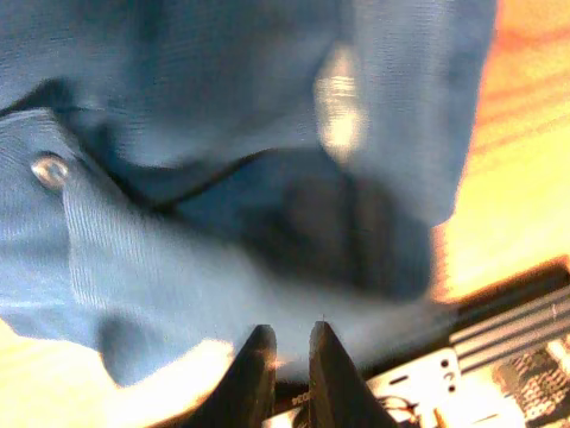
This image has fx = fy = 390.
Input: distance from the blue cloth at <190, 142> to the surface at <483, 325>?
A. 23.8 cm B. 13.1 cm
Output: A
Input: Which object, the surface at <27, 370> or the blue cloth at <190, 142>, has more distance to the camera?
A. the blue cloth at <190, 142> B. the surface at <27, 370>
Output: B
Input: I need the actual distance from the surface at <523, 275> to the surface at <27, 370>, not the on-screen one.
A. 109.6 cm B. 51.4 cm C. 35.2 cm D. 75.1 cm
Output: C
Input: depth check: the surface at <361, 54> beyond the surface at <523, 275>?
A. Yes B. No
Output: B
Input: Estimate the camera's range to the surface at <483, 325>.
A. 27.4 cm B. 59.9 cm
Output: A
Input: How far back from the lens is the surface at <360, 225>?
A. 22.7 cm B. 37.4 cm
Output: A
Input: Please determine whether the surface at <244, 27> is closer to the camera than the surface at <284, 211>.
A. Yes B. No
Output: A
